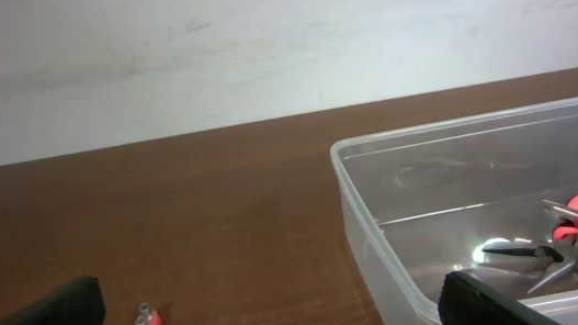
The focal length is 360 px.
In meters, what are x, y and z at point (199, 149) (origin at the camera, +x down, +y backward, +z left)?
(-0.020, -0.564, 0.144)

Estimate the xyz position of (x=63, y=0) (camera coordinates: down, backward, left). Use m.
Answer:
(-0.238, -0.507, 0.332)

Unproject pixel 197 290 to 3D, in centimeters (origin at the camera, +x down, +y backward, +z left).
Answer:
(11.6, -31.7, 8.2)

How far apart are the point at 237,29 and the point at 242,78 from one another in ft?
0.257

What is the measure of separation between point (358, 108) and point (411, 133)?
1.048ft

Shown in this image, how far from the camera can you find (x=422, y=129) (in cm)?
31.9

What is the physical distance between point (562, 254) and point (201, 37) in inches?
20.53

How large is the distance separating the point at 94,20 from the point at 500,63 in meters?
0.687

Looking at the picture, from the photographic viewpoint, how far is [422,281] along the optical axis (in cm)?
30.2

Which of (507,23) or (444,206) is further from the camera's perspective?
(507,23)

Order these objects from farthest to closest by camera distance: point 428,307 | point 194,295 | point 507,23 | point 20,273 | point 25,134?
point 507,23
point 25,134
point 20,273
point 194,295
point 428,307

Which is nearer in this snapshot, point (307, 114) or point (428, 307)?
point (428, 307)

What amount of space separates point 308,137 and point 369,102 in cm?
16.3

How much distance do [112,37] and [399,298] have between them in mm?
548

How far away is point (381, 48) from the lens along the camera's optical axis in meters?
0.609

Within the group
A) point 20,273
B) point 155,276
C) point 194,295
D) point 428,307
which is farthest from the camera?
point 20,273

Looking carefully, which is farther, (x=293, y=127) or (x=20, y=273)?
(x=293, y=127)

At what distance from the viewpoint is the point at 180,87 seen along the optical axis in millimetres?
587

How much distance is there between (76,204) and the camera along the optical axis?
0.463 meters

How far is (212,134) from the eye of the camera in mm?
610

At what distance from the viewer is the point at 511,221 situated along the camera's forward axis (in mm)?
349

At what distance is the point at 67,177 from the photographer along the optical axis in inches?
21.05

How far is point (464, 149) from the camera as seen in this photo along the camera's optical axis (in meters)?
0.335
